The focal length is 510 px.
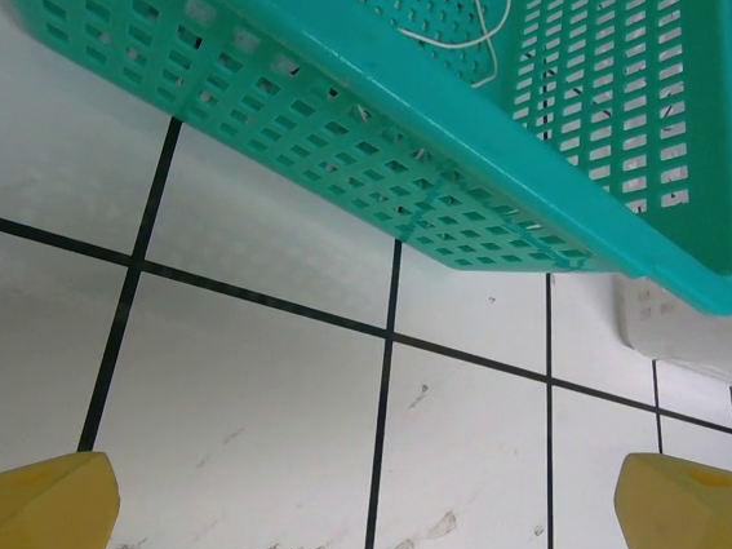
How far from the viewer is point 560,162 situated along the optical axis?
114 millimetres

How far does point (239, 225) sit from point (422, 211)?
6.5 cm

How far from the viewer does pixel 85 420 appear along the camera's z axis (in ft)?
0.46

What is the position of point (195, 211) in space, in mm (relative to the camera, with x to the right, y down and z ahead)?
(-59, -22, 175)

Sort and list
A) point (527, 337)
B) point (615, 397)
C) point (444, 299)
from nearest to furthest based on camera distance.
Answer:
point (444, 299)
point (527, 337)
point (615, 397)

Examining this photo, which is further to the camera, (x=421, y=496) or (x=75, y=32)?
(x=421, y=496)

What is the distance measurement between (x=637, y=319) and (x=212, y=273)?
23.8 centimetres

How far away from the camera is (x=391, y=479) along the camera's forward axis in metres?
0.19

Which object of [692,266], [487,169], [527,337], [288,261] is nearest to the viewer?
[487,169]

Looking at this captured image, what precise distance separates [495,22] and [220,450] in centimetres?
27.5

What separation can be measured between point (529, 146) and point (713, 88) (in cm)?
13.5

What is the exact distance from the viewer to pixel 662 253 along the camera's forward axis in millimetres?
132

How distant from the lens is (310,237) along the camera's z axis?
0.20 meters

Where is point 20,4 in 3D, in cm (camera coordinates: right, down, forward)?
(-9.3, -7.3, 13.8)

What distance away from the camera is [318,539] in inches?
6.69

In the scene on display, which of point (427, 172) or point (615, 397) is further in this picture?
point (615, 397)

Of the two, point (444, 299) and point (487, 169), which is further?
point (444, 299)

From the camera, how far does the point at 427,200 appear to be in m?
0.16

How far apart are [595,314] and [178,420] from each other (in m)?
0.23

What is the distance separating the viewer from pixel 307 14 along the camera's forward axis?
0.278ft

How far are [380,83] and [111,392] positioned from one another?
117mm

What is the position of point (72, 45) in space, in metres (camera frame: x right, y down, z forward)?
(-0.086, -0.067, 0.149)

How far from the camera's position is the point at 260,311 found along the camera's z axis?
18.0 centimetres
